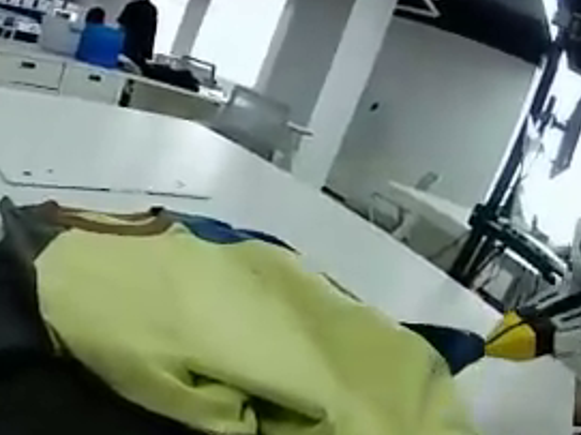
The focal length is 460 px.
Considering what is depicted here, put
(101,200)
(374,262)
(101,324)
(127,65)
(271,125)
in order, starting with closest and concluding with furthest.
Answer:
1. (101,324)
2. (101,200)
3. (374,262)
4. (127,65)
5. (271,125)

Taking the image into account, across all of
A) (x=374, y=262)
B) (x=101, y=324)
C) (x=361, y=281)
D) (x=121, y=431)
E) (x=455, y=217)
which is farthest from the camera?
(x=455, y=217)

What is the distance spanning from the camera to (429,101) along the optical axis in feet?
16.239

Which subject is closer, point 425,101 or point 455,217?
point 455,217

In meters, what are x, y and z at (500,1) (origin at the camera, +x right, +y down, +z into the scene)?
(2.198, -2.160, 3.788)

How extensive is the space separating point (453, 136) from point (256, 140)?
107.87 inches

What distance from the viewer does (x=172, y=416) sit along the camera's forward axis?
0.192m

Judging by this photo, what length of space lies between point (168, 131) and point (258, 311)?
740 mm

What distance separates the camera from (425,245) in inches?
99.11

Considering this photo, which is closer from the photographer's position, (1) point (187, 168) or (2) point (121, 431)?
(2) point (121, 431)

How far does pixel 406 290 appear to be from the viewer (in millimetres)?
638

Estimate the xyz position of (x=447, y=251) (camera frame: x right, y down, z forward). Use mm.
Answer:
(877, 164, 2408)

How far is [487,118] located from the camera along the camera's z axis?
4622 mm

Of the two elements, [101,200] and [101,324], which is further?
[101,200]

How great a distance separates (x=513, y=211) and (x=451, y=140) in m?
4.125

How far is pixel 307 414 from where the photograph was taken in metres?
0.229

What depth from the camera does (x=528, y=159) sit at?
98.5 cm

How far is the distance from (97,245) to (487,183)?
488.2 cm

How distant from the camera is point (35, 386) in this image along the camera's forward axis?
18.0 centimetres

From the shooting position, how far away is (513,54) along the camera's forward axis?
448.6cm

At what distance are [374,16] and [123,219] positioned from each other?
4710mm

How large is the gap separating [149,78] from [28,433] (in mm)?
2748

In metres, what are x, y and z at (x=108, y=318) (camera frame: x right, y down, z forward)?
(-0.105, 0.058, 0.243)
